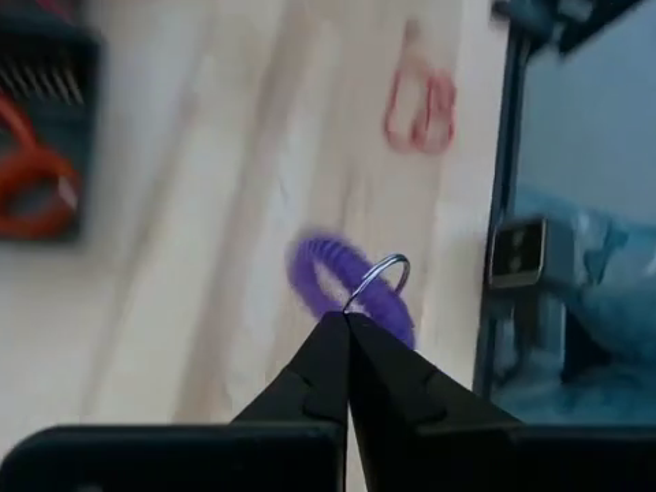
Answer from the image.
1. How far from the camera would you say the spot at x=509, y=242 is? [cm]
30.2 cm
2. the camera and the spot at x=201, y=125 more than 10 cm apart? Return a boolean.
True
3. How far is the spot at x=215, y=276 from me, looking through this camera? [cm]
25.9 cm
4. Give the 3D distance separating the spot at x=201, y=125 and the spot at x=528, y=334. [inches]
9.7 in
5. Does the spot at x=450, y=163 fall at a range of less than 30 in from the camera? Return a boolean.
True
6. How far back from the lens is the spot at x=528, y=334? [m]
0.286 m
